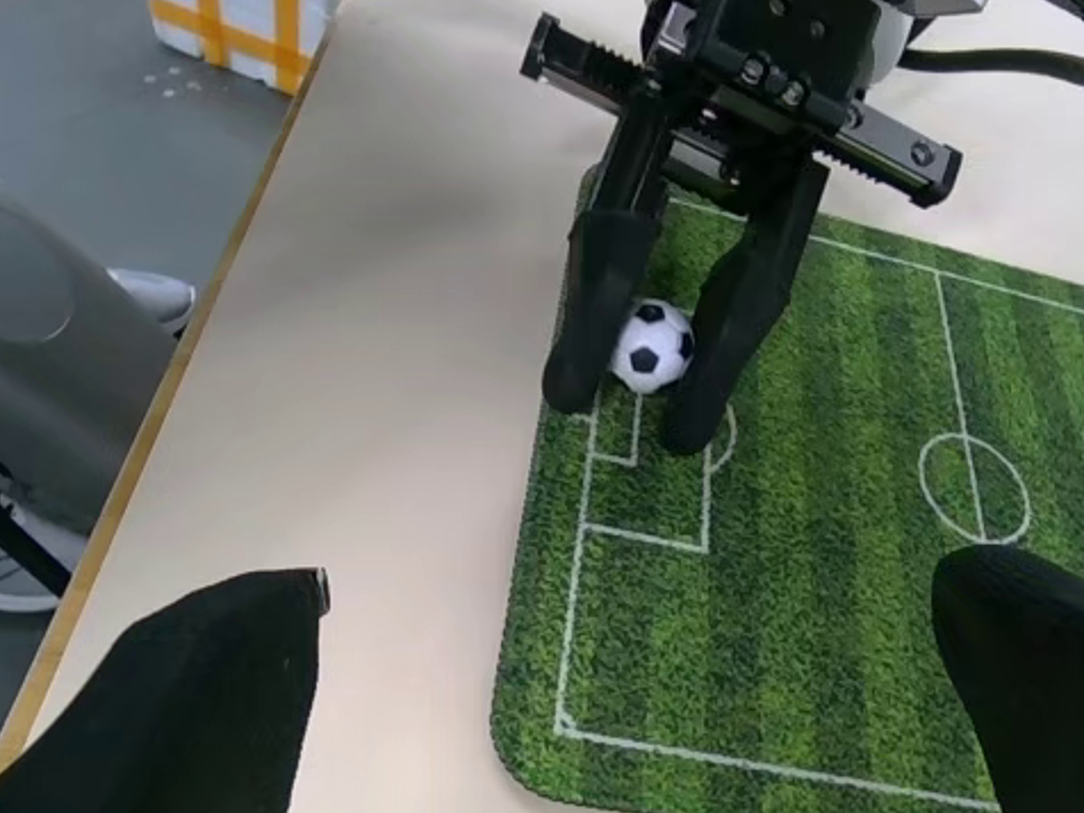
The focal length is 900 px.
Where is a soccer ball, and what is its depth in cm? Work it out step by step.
Location: (652, 351)
Edge pixels: (635, 389), (675, 308)
Span in pixels = sqrt((675 - 635)**2 + (389 - 308)**2) = 90 px
Physical span ~ 2.1 cm
Depth = focal length * physical span / span in pixels = 900 * 2.1 / 90 = 21.0 cm
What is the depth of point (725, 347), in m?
0.207
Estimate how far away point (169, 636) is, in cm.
7.5
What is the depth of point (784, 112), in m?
0.198
